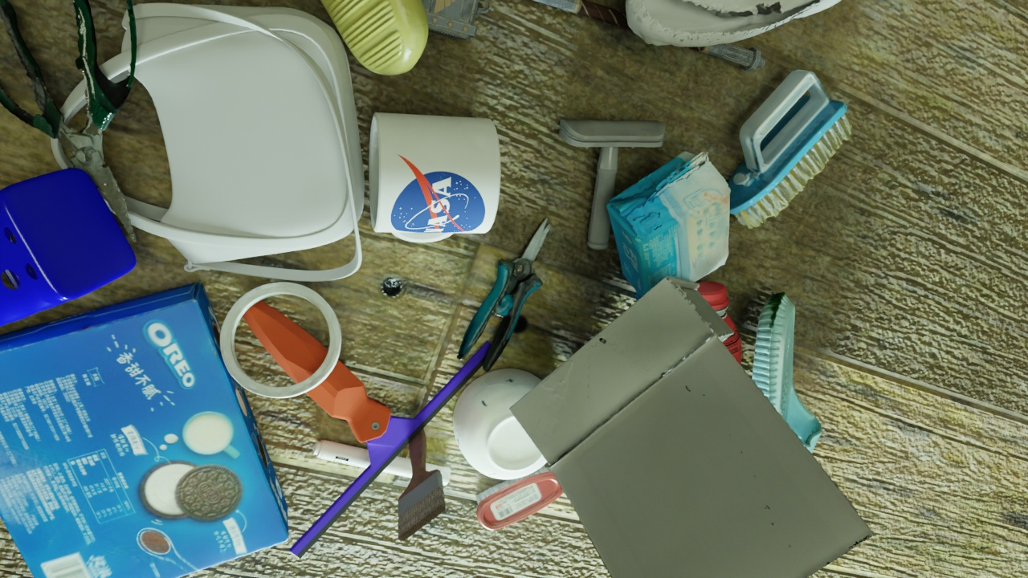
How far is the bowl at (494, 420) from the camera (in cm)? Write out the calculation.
Endpoints: (499, 368), (499, 480)
Real span ≈ 10.5 cm
Apparent span = 480 - 368 = 112 px
Focal length ≈ 740 px
Distance = focal length * real span / apparent span = 740 * 10.5 / 112 = 69.4 cm
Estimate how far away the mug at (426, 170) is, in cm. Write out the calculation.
Endpoints: (369, 177), (500, 177)
Real span ≈ 10.6 cm
Apparent span = 500 - 369 = 131 px
Distance = focal length * real span / apparent span = 740 * 10.6 / 131 = 59.9 cm
